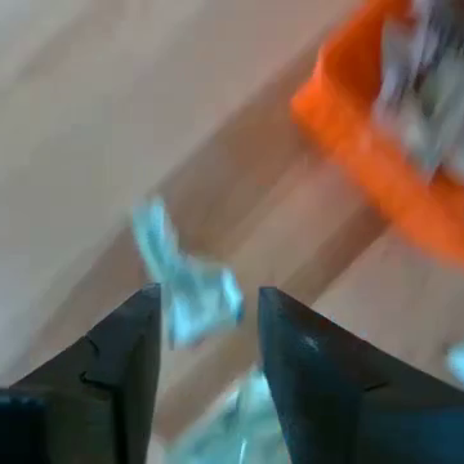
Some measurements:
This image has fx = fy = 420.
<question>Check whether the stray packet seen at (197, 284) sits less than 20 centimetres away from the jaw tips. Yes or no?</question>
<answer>yes</answer>
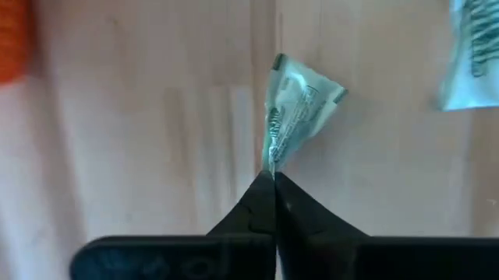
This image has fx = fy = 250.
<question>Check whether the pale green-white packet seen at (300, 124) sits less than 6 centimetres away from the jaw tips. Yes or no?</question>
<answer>yes</answer>
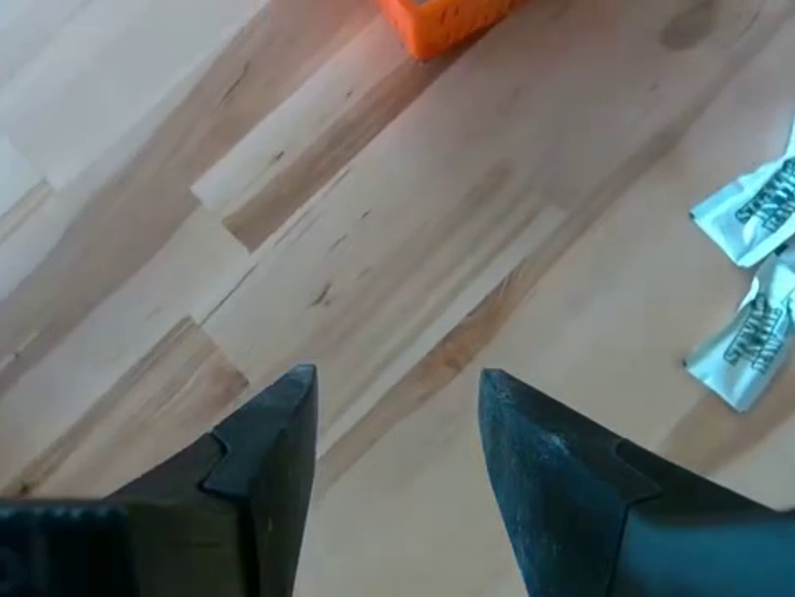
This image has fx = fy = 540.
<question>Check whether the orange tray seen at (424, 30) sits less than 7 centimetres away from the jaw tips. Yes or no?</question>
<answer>no</answer>
